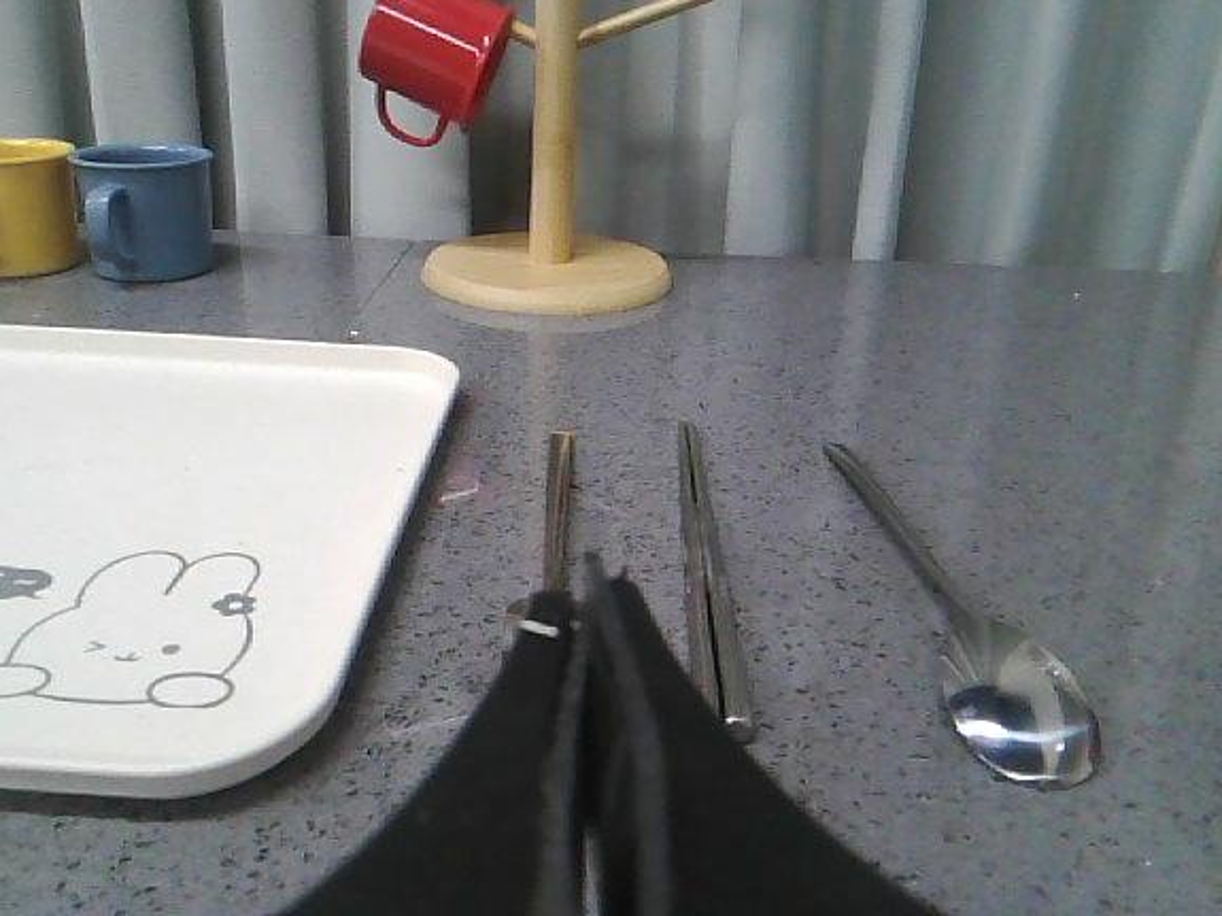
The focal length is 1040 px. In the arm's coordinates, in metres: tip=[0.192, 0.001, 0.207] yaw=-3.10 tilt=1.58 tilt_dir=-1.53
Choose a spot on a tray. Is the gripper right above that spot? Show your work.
Tray: at (151, 451)
Where the gripper would land: below the picture
Gap right in the picture ~ -0.160 m
Gap up in the picture ~ 0.254 m
Picture right, in the arm's axes = (cos(yaw), sin(yaw)) = (cos(-3.10), sin(-3.10)) = (-0.999, -0.042)
Picture up, in the arm's axes = (-sin(yaw), cos(yaw)) = (0.042, -0.999)
Move = gap right * picture right + gap up * picture up = -0.160 * (-0.999, -0.042) + 0.254 * (0.042, -0.999) = (0.171, -0.247) m
New position = tip + move = (0.192, 0.001) + (0.171, -0.247) = (0.363, -0.246) m
Length of the move = sqrt(0.171**2 + (-0.247)**2) = 0.300 m
Lined up (within 0.02 m)? 0.300 >= 0.02, so no
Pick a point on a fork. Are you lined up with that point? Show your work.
Fork: at (557, 489)
Where the gripper would land: below the picture
Gap right in the picture ~ -0.010 m
Gap up in the picture ~ 0.237 m
Picture right, in the arm's axes = (cos(yaw), sin(yaw)) = (cos(-3.10), sin(-3.10)) = (-0.999, -0.042)
Picture up, in the arm's axes = (-sin(yaw), cos(yaw)) = (0.042, -0.999)
Move = gap right * picture right + gap up * picture up = -0.010 * (-0.999, -0.042) + 0.237 * (0.042, -0.999) = (0.020, -0.236) m
New position = tip + move = (0.192, 0.001) + (0.020, -0.236) = (0.212, -0.235) m
Length of the move = sqrt(0.020**2 + (-0.236)**2) = 0.237 m
Lined up (within 0.02 m)? 0.237 >= 0.02, so no
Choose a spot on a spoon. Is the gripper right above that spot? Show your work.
Spoon: at (968, 628)
Where the gripper would land: below the picture
Gap right in the picture ~ 0.108 m
Gap up in the picture ~ 0.161 m
Picture right, in the arm's axes = (cos(yaw), sin(yaw)) = (cos(-3.10), sin(-3.10)) = (-0.999, -0.042)
Picture up, in the arm's axes = (-sin(yaw), cos(yaw)) = (0.042, -0.999)
Move = gap right * picture right + gap up * picture up = 0.108 * (-0.999, -0.042) + 0.161 * (0.042, -0.999) = (-0.101, -0.165) m
New position = tip + move = (0.192, 0.001) + (-0.101, -0.165) = (0.091, -0.164) m
Length of the move = sqrt((-0.101)**2 + (-0.165)**2) = 0.193 m
Lined up (within 0.02 m)? 0.193 >= 0.02, so no
